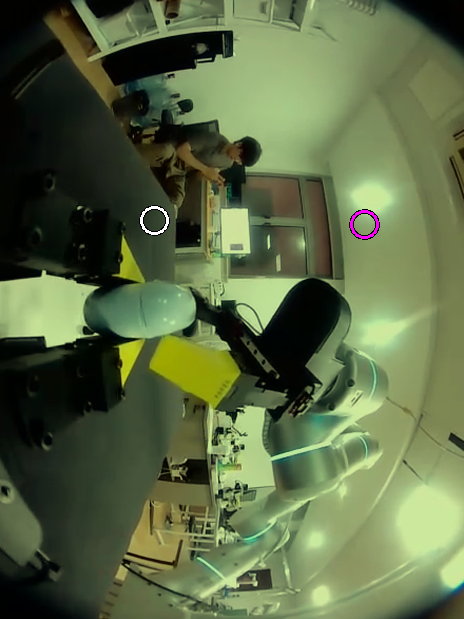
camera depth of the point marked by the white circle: 0.46 m
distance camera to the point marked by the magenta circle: 2.05 m
